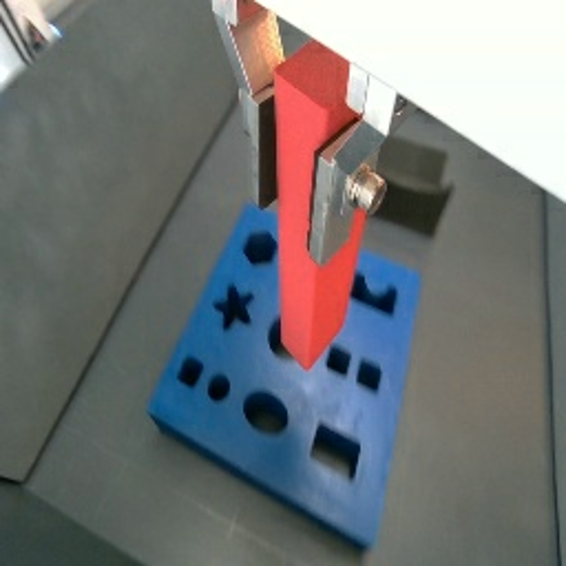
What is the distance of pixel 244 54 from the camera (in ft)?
0.385

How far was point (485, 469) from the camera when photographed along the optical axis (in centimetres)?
35.9

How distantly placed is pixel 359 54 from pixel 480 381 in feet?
1.343

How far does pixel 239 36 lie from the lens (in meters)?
0.115

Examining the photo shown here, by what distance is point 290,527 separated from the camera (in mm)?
337

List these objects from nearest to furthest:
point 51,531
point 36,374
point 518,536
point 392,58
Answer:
1. point 392,58
2. point 51,531
3. point 518,536
4. point 36,374

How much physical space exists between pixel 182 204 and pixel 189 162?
0.181 feet

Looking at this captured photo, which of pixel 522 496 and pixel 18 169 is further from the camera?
pixel 18 169

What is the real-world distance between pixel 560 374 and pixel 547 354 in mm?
28

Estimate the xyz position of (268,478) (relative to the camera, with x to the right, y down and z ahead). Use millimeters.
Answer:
(-7, 130, 310)

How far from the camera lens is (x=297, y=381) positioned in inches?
13.74

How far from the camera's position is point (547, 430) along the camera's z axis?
0.377m

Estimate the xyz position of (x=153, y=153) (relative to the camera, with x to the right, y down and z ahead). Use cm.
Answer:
(-17.7, -14.2, 49.7)

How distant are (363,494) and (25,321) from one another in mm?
367

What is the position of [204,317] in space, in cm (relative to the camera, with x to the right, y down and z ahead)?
(-7.9, 2.6, 38.1)

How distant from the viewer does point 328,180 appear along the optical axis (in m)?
0.114

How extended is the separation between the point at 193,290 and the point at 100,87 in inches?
9.23

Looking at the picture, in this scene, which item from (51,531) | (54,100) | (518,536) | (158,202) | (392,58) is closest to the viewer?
(392,58)

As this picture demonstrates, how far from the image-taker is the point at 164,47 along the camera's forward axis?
0.525 m

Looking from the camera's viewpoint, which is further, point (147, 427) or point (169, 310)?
point (169, 310)

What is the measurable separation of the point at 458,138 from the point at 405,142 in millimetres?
132

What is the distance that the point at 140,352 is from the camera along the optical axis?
1.370 feet

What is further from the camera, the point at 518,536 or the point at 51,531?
the point at 518,536
